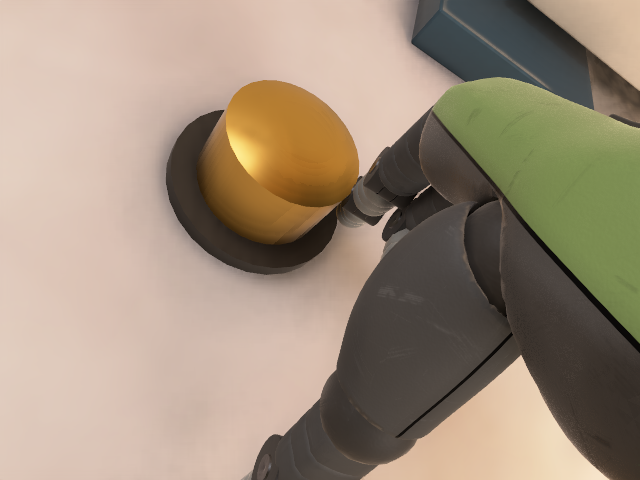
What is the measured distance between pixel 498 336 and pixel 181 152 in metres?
0.156

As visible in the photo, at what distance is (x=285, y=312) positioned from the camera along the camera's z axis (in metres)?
0.210

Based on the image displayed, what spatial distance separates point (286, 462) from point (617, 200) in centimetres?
9.2

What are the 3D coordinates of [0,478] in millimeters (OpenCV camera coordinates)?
(-86, 64, 142)

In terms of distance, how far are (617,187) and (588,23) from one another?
37.2cm

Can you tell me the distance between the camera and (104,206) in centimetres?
19.1

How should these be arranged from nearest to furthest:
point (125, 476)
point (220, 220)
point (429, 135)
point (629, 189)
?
point (629, 189), point (429, 135), point (125, 476), point (220, 220)

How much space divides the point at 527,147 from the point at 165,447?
140 mm

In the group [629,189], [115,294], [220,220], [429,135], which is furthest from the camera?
[220,220]

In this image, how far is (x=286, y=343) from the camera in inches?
8.04

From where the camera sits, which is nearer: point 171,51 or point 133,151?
point 133,151

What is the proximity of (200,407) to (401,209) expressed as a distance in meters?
0.095

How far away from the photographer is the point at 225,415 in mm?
180

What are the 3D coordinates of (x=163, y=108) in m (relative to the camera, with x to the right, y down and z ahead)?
(-0.066, -0.055, 0.223)

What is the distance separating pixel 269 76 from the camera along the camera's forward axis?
10.39 inches

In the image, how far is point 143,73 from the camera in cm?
22.5

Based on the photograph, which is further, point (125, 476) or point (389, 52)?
point (389, 52)

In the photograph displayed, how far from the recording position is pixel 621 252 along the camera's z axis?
0.204 ft

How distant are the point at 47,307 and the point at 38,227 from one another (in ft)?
0.092

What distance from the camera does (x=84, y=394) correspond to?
0.161 meters

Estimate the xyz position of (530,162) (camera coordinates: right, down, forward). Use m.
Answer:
(0.033, -0.012, 0.084)

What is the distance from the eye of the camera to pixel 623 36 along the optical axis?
376 millimetres

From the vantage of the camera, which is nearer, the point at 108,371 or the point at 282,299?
the point at 108,371
